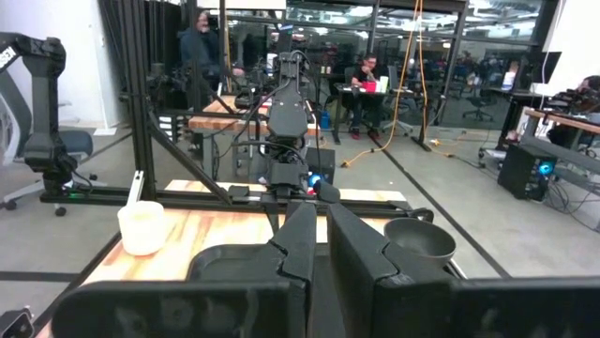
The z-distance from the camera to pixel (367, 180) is 2.873 meters.
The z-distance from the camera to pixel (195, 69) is 1.892 meters.
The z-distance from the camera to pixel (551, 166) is 2.677 meters.
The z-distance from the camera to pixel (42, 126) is 0.733 meters.
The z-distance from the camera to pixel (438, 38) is 4.033 meters.
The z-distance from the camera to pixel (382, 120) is 3.956 meters.
